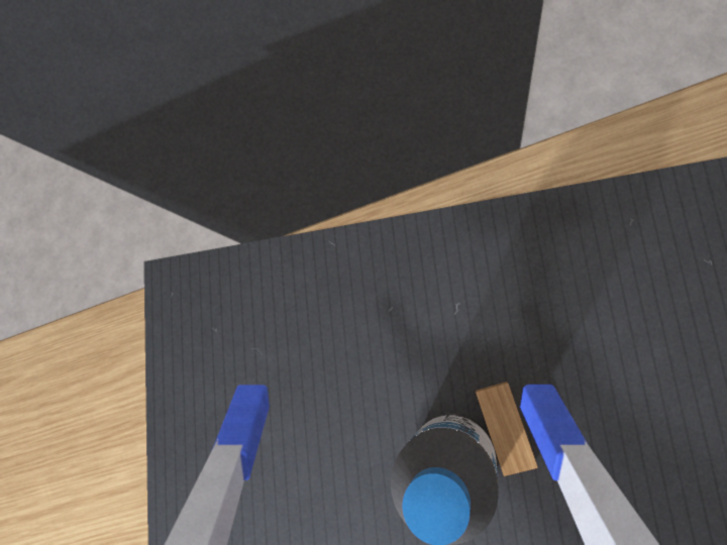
- How far from the camera would you say point column 86, row 149 is in inches? Number only.
= 28.2
- What's the distance from my viewpoint to the block seen at column 506, row 429 in inches? Number only.
= 12.2
- I want to know how far the bottle seen at column 446, row 480 is from the camera. I need it in inches. Number only.
= 8.5
- What's the depth to point column 69, row 158 in inches? Number only.
= 28.6
- What distance is there between the block seen at column 506, row 429 and the bottle seen at column 446, row 480 in inches? Number only.
= 4.3
- Measure how much further back point column 9, row 474 is relative to point column 517, row 312. I need it in inches. Number only.
= 3.3
- what depth is point column 508, row 277 at
I need it in inches. Number only.
= 13.6
